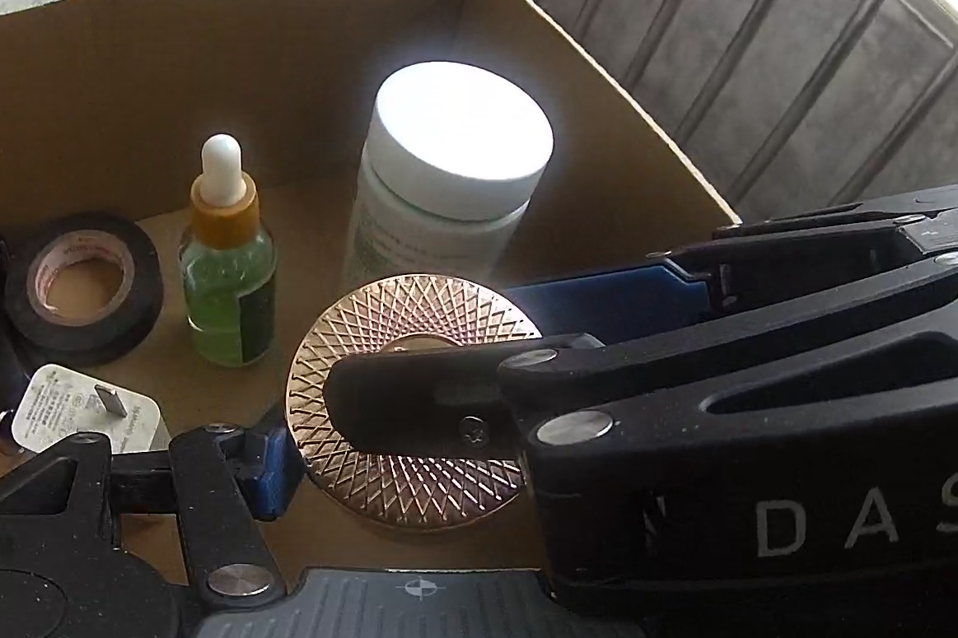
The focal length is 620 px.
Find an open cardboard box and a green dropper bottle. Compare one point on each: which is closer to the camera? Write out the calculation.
Open cardboard box: at (8, 58), depth ≈ 18.0 cm
Green dropper bottle: at (230, 282), depth ≈ 20.8 cm
Depths: 18.0 < 20.8
Closer to the camera: open cardboard box
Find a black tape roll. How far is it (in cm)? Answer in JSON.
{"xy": [80, 290], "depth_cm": 24.3}
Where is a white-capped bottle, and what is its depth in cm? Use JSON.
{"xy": [454, 174], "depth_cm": 18.8}
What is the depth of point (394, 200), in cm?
20.6
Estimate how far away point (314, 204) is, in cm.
30.2
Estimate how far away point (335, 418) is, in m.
0.111
